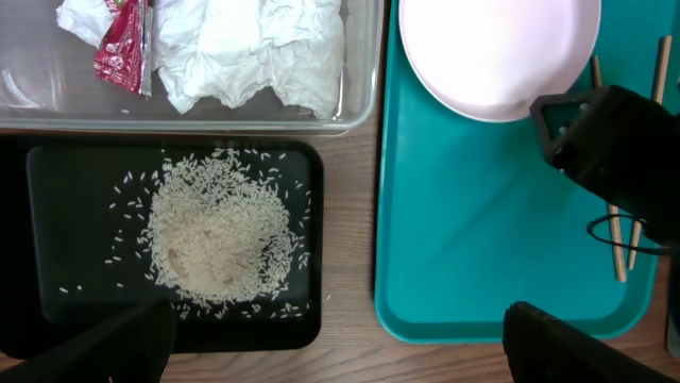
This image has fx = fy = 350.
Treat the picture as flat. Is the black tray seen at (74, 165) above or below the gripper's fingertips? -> Above.
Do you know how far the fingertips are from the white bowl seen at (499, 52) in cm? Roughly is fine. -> Around 32 cm.
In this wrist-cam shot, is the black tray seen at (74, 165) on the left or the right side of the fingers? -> Left.
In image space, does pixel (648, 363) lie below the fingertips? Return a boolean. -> True.
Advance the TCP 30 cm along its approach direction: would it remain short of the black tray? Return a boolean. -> False
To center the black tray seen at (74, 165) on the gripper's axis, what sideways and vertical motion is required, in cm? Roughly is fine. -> Left 24 cm; down 4 cm.
